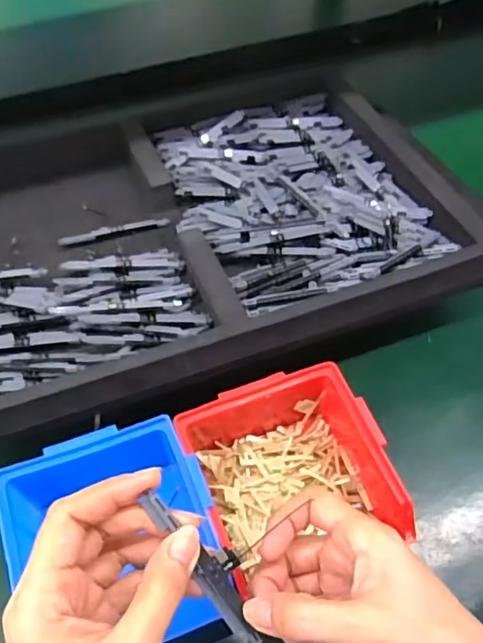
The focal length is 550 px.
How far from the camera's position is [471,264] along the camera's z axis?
44.3cm

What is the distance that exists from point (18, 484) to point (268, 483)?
0.546 feet

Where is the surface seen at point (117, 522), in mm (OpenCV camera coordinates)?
(-55, 89, 229)

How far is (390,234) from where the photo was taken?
1.553ft

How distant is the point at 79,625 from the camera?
0.195 meters

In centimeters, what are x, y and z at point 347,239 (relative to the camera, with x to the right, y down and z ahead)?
(8.6, -6.0, 47.7)

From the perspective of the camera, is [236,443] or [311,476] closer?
[311,476]

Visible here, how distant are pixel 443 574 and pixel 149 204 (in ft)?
1.280

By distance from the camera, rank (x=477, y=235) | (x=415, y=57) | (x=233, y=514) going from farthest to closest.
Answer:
(x=415, y=57) > (x=477, y=235) > (x=233, y=514)

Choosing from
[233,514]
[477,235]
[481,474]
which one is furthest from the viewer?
[477,235]

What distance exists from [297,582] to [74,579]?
11.6cm

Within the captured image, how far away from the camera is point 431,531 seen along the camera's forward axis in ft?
1.232

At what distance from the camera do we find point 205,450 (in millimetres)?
406

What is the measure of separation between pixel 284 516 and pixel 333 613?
5.7cm

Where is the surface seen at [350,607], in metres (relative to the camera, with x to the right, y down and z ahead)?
(0.047, 0.121, 0.213)

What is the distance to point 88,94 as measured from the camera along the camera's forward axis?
744mm

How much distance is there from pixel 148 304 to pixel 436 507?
26.1cm

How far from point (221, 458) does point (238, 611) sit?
0.174 meters

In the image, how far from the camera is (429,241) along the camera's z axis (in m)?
0.466

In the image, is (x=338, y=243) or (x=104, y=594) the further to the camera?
(x=338, y=243)

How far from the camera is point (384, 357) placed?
1.542 ft

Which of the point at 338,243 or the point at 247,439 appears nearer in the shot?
the point at 247,439

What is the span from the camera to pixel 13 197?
550mm
